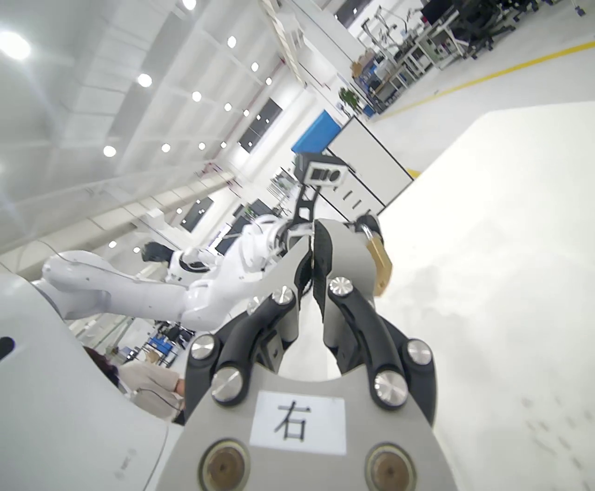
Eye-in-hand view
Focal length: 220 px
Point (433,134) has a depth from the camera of 8.5 feet.
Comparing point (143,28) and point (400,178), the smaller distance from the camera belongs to point (400,178).
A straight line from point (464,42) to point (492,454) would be 16.1 feet long.
